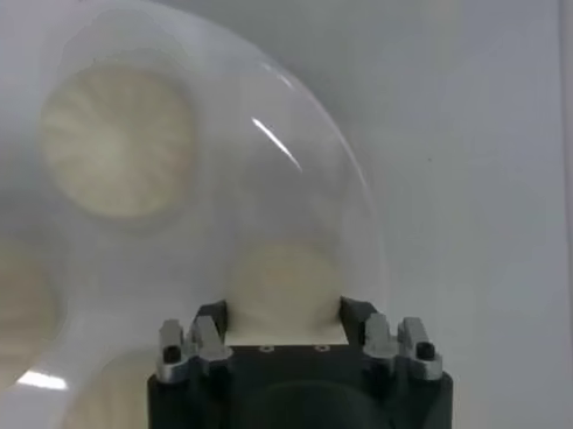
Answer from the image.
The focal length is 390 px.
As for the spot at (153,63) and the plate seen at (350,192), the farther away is the plate seen at (350,192).
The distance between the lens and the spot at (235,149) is 0.231 m.
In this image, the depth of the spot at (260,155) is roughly 0.235 m.
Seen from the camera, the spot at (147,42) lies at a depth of 0.211 m.
